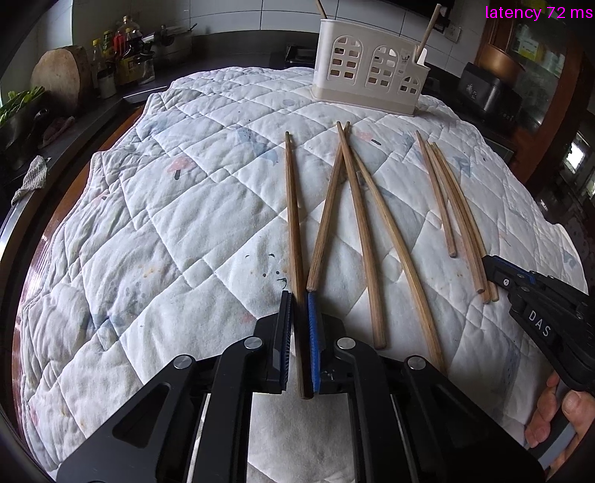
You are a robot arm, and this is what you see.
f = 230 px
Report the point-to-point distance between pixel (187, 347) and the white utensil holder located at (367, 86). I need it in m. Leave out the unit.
0.401
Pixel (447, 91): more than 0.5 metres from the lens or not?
Yes.
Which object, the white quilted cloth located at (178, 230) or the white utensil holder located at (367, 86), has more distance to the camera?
white utensil holder
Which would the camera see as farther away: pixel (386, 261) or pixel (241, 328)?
pixel (386, 261)
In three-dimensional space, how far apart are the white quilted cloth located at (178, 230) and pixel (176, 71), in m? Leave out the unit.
0.797
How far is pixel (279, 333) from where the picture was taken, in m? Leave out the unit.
0.088
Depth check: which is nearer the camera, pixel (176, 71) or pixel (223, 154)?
pixel (223, 154)
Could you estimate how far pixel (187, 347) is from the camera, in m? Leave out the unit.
0.103
